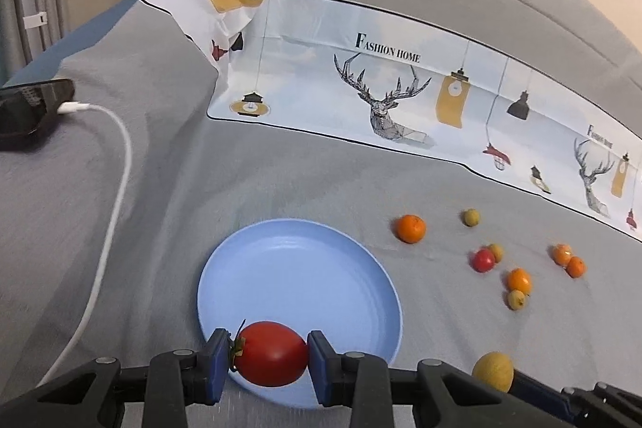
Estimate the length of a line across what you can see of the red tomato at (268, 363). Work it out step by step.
True size: about 2.6 cm
Opposite edges: (263, 386), (279, 323)
Apparent size = sqrt((279 - 263)^2 + (386 - 323)^2) = 65 px
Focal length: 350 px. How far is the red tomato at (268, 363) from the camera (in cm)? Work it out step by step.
Distance from the camera = focal length * true size / apparent size = 350 * 2.6 / 65 = 14.0 cm
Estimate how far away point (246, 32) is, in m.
0.535
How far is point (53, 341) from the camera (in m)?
0.171
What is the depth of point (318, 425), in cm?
27.7
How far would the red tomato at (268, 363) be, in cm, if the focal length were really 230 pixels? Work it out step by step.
Distance from the camera = focal length * true size / apparent size = 230 * 2.6 / 65 = 9.2 cm
